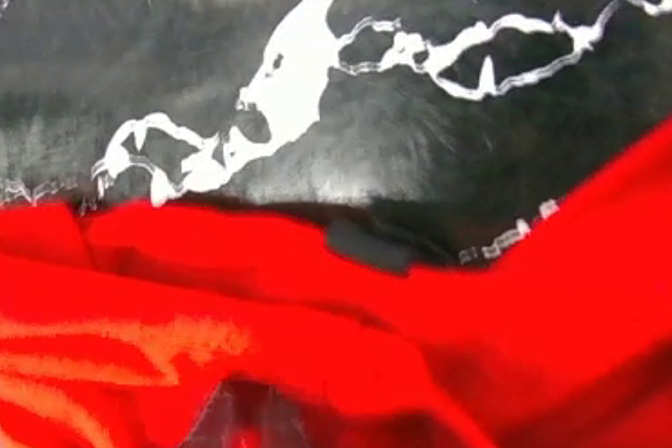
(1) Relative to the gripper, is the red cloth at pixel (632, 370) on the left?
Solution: Nope.
